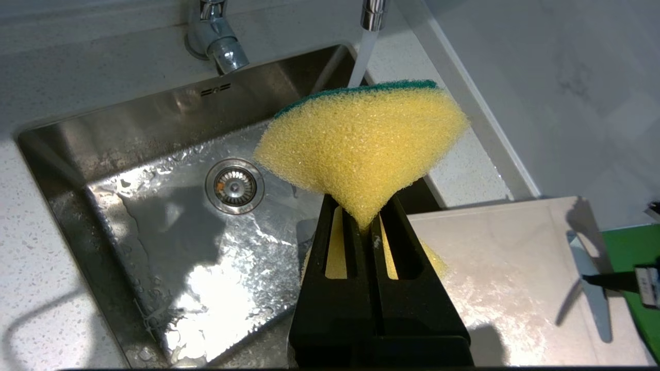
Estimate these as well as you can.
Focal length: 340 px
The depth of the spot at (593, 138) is 0.48 meters.
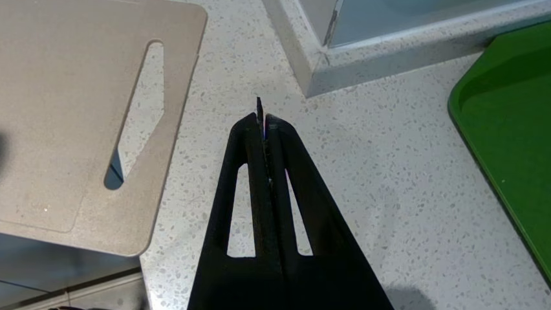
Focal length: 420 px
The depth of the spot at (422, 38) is 0.39 meters.
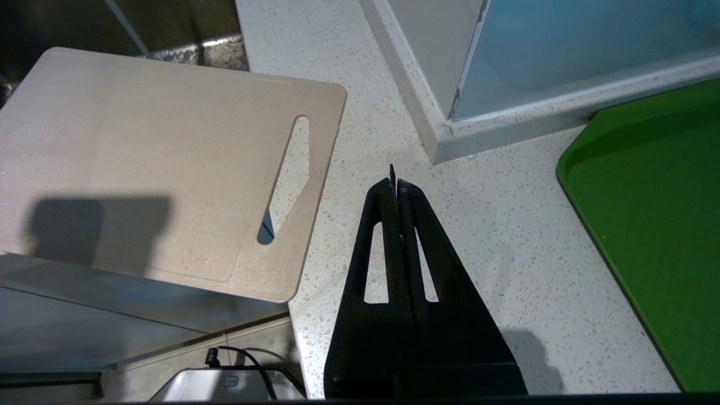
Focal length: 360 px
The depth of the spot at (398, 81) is 0.44 meters.
